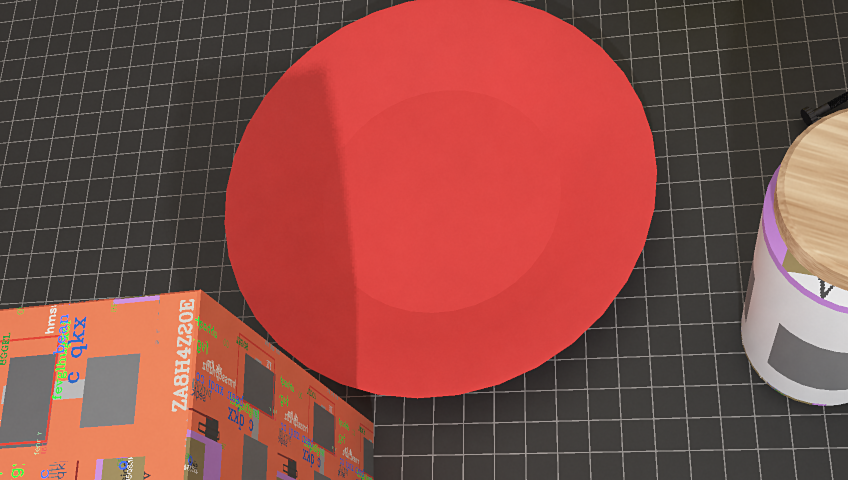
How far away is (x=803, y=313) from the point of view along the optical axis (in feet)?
1.083

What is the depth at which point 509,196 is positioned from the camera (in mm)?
487

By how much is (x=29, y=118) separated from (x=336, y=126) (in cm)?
18.9

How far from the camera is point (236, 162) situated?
0.508 metres

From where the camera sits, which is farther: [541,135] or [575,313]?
[541,135]

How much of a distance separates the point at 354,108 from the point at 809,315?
268 mm

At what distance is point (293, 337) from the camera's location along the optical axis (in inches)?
18.40

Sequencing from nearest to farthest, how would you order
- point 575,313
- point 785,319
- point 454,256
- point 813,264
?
point 813,264, point 785,319, point 575,313, point 454,256

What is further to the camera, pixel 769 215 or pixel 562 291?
pixel 562 291

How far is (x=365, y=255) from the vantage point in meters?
0.493

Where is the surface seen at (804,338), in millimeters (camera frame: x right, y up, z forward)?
(131, -34, 349)

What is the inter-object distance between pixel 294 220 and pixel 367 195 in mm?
38

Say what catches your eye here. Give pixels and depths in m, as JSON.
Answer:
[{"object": "plate", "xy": [440, 197], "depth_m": 0.495}]

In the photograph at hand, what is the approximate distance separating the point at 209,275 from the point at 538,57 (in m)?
0.198

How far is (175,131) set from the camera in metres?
0.551

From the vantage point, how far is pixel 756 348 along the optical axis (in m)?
0.405

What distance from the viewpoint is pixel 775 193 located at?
312 mm

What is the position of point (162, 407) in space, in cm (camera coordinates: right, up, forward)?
(-7.3, -4.7, 28.3)
